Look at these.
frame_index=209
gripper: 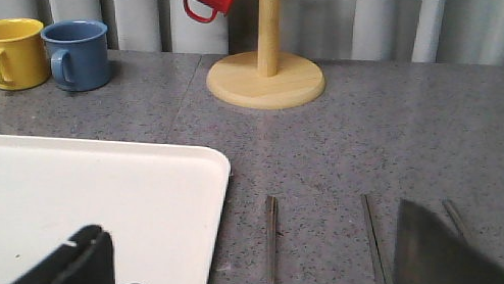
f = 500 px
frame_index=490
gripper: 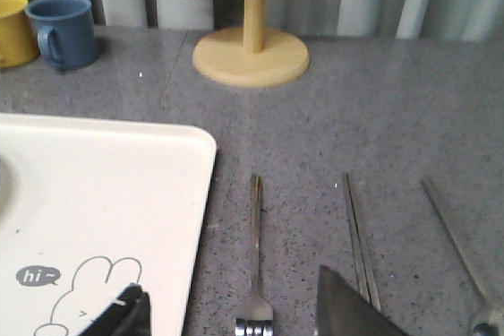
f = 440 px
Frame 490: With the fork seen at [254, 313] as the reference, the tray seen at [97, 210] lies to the left in the picture.
